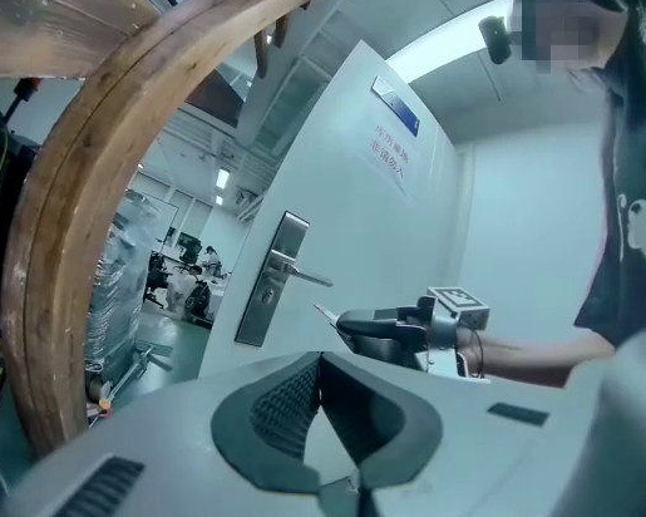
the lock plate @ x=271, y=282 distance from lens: 44.5cm
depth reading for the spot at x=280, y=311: 46.7cm
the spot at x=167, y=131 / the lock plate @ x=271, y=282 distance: 390.1cm
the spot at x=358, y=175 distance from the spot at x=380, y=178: 10.1cm
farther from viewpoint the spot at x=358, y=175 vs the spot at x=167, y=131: The spot at x=167, y=131
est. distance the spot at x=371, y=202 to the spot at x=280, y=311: 43.4cm
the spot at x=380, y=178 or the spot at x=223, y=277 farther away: The spot at x=223, y=277
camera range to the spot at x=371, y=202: 59.2cm
